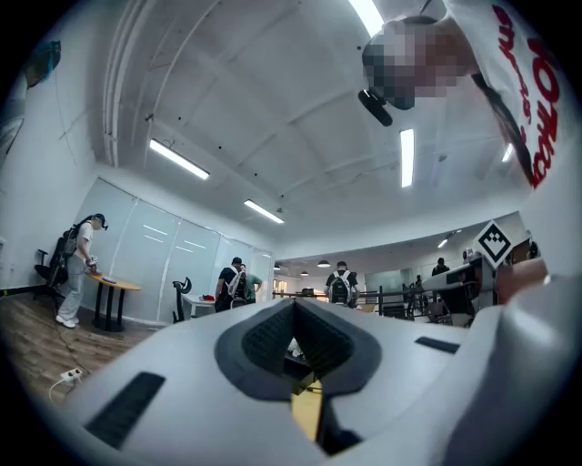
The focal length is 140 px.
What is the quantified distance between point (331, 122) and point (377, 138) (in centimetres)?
99.0

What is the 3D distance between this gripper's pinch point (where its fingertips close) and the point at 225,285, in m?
2.381

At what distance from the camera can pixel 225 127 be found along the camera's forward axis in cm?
210.3

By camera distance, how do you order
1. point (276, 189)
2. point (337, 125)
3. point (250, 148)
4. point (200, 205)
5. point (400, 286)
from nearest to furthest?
point (337, 125) < point (250, 148) < point (200, 205) < point (276, 189) < point (400, 286)

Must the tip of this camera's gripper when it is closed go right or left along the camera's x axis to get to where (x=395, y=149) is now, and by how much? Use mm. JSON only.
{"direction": "right", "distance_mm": 2175}

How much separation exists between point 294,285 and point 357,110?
6.494 m

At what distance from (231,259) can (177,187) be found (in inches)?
88.25

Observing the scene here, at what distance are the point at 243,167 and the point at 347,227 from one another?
3.119 metres

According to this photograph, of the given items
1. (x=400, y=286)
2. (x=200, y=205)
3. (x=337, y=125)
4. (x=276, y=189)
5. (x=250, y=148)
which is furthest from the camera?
(x=400, y=286)

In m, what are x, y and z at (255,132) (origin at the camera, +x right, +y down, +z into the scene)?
(-0.689, -1.917, 2.254)

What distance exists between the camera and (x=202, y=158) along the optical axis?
8.424ft

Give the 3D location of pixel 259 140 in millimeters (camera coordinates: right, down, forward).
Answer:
(-626, -1831, 2412)

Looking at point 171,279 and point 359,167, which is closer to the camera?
point 171,279

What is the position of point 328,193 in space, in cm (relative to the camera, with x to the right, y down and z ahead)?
(105.5, -108.6, 369.0)

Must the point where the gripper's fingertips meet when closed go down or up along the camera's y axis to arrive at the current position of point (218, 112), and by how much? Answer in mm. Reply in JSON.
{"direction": "up", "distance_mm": 2185}

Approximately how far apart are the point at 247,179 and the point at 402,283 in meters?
9.065

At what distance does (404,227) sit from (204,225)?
15.795 feet

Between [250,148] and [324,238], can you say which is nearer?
[250,148]

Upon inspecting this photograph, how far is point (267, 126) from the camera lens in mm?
2167

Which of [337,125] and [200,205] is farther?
[200,205]

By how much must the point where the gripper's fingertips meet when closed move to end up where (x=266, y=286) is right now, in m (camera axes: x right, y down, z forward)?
(-0.778, 1.678, 4.070)

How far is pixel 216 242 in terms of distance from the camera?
10.533 ft

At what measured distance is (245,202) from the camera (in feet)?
9.278

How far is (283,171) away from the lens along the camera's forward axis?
10.294 ft

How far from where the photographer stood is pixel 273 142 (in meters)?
2.460

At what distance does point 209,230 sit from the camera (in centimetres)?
311.1

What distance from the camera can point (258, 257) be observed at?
13.830ft
